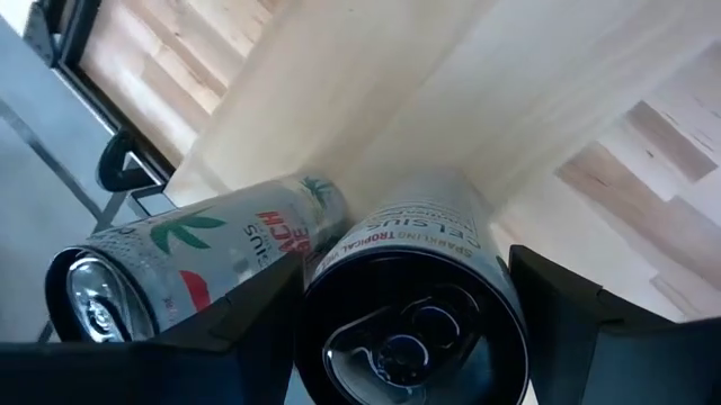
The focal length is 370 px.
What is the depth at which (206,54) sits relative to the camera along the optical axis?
0.430 meters

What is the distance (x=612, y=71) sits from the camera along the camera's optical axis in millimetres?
183

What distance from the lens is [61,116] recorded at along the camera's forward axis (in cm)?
180.7

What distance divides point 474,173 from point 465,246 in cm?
14.4

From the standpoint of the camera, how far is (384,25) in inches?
8.53

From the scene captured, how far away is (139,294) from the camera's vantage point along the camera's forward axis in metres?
0.113

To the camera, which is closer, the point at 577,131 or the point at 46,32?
the point at 577,131

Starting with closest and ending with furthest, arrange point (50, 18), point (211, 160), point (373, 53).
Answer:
point (373, 53)
point (211, 160)
point (50, 18)

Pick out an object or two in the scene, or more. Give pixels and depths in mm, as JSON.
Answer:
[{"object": "held can", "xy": [203, 264], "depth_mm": 133}]

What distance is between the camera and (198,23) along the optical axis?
424 mm

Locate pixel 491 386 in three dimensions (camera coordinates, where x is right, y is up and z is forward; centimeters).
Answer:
(2.8, -3.9, 7.8)

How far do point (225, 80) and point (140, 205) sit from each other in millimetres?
210

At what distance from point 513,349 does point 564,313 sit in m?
0.013

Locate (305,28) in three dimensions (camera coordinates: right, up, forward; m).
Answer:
(-0.037, 0.114, 0.233)

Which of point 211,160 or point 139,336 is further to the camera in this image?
point 211,160

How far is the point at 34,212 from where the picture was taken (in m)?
2.076

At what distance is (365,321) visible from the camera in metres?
0.080

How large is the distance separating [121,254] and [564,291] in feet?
0.412
